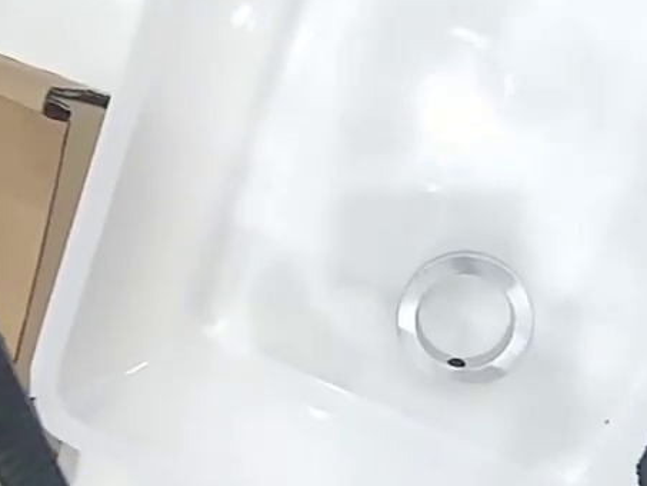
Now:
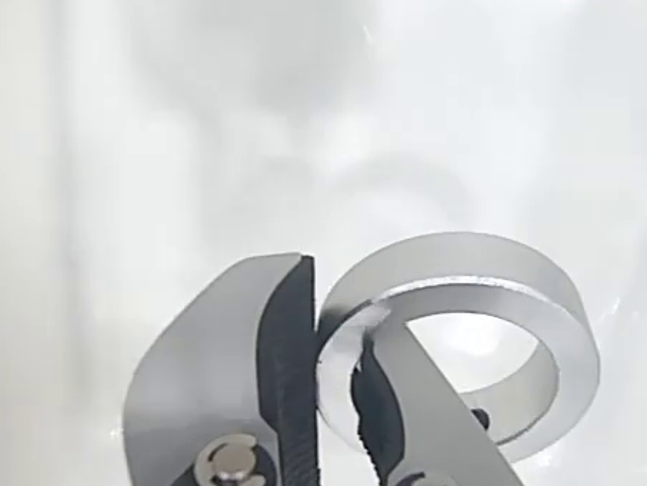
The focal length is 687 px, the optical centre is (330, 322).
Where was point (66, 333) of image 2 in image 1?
[212, 232]
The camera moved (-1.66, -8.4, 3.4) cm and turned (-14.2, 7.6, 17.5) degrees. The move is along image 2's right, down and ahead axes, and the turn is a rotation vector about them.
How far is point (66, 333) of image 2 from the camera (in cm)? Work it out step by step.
Same point in image 1: (212, 232)
Lens distortion: small
With the camera's turn undone = (212, 232) rotated by (14.2, -7.6, -17.5) degrees = (55, 105)
Disparity in y = 105 − 333 = -228 px
Pixels from centre = 105 − 322 = -217 px
Depth = (focal length × move down − pixels from centre × move ahead) / disparity = (687 × (-8.4) − (-217) × 3.4) / (-228) = (-5770.8 − (-737.8)) / (-228) = -5033 / (-228) = 22.1 cm
